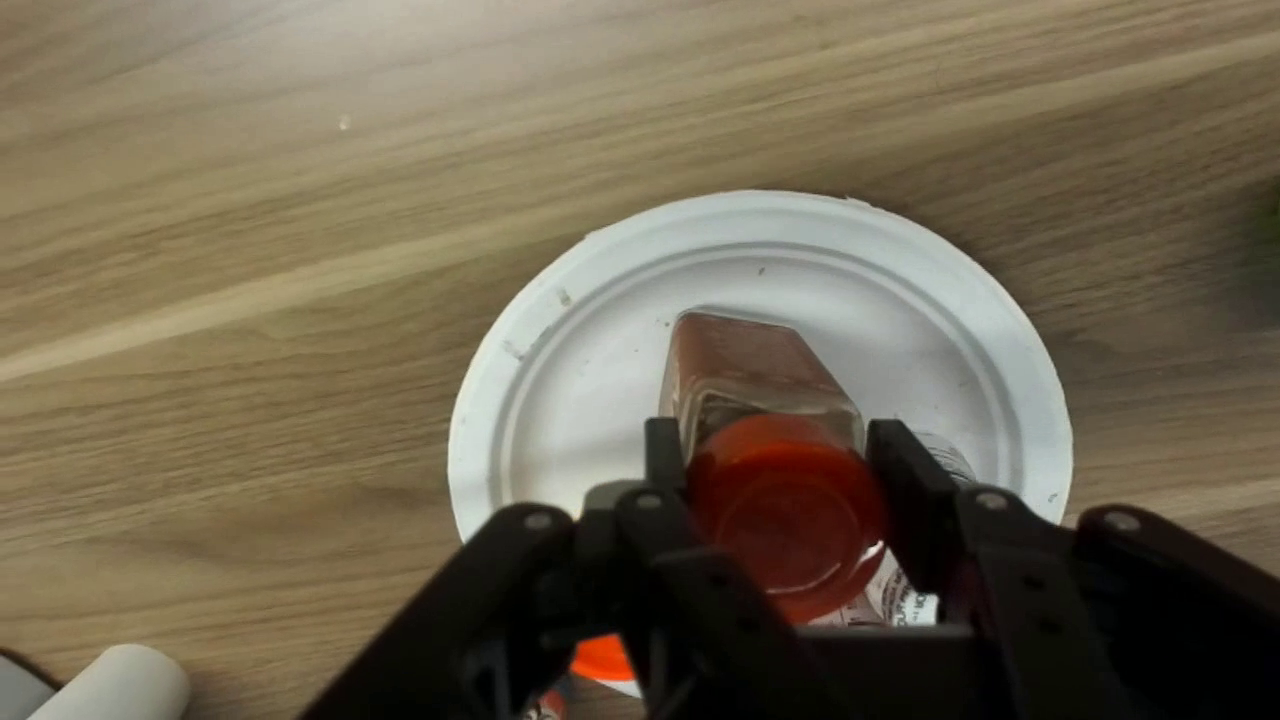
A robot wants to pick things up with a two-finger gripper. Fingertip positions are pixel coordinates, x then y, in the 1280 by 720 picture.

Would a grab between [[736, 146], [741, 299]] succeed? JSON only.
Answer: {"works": true}

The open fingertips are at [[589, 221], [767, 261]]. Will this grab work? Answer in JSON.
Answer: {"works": false, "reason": "too_narrow"}

